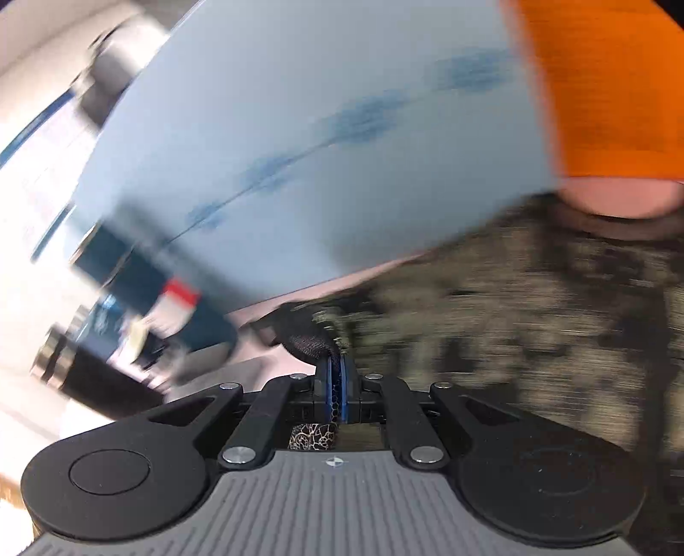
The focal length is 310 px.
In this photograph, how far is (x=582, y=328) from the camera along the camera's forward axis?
148 millimetres

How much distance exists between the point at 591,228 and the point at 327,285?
0.24m

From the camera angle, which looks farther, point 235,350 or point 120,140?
point 235,350

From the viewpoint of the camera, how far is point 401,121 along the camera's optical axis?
0.18 meters

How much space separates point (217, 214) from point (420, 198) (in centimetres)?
16.5

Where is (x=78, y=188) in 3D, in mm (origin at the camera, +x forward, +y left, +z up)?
(229, 257, 99)

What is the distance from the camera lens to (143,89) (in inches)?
6.40

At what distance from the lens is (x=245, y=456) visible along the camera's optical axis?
0.05 metres

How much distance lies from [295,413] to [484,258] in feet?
0.60

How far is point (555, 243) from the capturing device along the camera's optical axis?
0.18 m

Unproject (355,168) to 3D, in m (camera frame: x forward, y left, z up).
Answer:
(0.215, -0.012, 0.084)

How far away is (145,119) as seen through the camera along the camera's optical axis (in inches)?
7.16

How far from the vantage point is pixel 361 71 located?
0.524ft

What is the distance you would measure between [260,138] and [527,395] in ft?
0.76

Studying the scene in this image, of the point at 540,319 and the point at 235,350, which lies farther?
the point at 235,350

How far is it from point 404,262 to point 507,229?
91mm

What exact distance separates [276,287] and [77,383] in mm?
249

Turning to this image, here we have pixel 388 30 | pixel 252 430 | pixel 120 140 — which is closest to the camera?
pixel 252 430

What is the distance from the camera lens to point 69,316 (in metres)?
1.50

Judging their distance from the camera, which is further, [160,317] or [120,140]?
[160,317]

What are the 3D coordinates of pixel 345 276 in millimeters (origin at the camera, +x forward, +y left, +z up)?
(303, -7, 12)

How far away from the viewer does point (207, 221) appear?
260 mm

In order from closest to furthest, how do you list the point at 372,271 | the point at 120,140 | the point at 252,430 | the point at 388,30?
the point at 252,430
the point at 388,30
the point at 120,140
the point at 372,271
